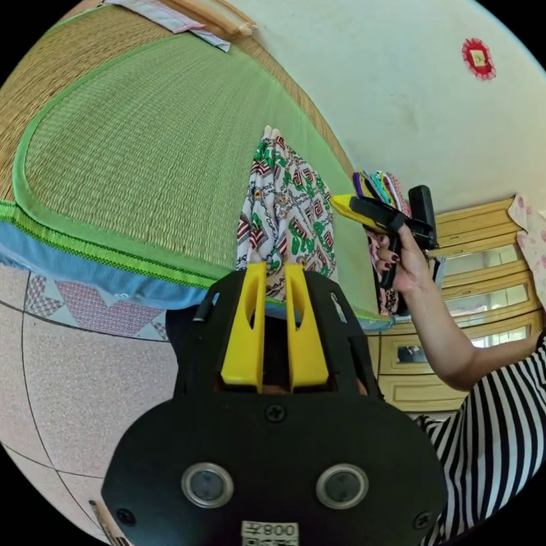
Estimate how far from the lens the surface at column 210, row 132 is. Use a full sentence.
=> In this image, the depth of the surface at column 210, row 132 is roughly 27.0 cm.
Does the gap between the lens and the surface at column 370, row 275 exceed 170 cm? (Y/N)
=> N
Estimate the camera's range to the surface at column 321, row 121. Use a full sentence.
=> Seen from the camera, the surface at column 321, row 121 lies at a depth of 85.4 cm.
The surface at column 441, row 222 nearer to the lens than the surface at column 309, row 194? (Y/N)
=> N
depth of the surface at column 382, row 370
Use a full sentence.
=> The estimated depth of the surface at column 382, row 370 from the camera is 162.7 cm.
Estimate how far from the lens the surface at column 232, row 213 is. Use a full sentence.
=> The camera depth at the surface at column 232, row 213 is 28.1 cm.
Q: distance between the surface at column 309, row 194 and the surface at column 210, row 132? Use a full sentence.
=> Between the surface at column 309, row 194 and the surface at column 210, row 132, the distance is 29.1 cm.
